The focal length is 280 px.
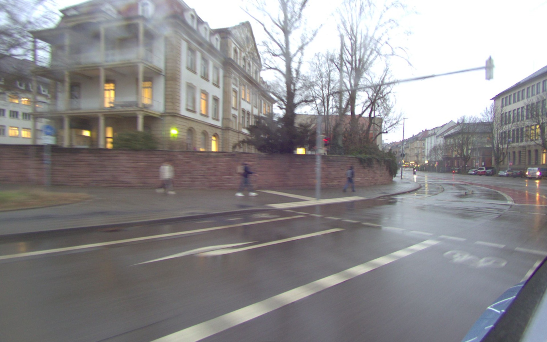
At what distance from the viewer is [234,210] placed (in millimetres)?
9900

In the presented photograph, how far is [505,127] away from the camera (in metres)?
68.1

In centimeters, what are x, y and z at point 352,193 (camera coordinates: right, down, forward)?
(503, 153, 1722)

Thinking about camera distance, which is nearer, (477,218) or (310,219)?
(477,218)

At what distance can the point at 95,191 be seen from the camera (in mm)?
14091

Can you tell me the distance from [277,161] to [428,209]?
9.65 m

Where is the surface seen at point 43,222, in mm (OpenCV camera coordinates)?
(-5777, 1342, 7218)

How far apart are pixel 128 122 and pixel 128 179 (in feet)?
52.2

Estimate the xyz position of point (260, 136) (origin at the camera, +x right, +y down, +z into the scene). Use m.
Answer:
(-0.62, -1.89, 17.92)

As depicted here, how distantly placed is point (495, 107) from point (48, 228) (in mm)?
75893

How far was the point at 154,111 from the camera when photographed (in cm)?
2763

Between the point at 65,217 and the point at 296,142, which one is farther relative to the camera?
the point at 296,142

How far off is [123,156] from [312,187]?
1209 cm

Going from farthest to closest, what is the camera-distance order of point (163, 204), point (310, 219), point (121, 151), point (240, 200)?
point (310, 219)
point (121, 151)
point (240, 200)
point (163, 204)

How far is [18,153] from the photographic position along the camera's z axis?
16.6m

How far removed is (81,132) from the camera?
29.7 m

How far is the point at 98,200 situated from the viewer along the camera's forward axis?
11063 millimetres

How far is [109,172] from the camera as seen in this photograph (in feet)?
53.5

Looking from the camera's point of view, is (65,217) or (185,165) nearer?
(65,217)

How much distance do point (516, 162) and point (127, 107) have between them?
78867 millimetres

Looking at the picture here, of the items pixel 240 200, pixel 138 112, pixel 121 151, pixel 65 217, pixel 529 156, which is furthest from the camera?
pixel 529 156

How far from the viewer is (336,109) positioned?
2109cm

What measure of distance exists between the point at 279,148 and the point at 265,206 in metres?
7.81
